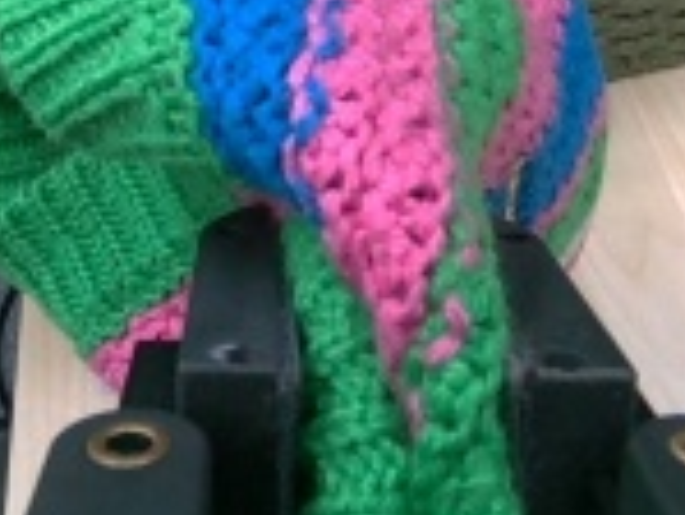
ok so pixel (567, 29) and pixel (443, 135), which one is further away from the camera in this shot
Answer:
pixel (567, 29)
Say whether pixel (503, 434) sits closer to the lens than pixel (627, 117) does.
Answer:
Yep
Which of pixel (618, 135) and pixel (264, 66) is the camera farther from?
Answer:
pixel (618, 135)
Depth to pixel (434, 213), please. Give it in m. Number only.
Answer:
0.083
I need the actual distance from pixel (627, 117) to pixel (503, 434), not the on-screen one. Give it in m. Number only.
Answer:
0.366
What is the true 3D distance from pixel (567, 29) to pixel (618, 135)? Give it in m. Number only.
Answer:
0.295
